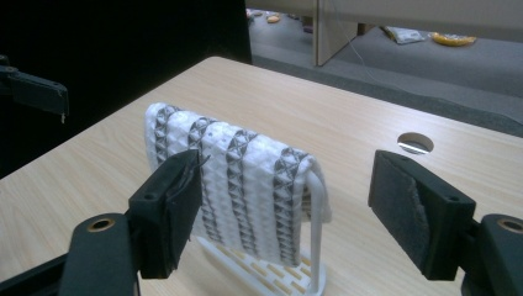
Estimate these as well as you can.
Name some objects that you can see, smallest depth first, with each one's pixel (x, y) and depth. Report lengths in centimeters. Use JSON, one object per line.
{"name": "white patterned towel", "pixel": [257, 197], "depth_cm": 17.1}
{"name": "white towel rack", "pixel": [310, 276], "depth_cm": 27.7}

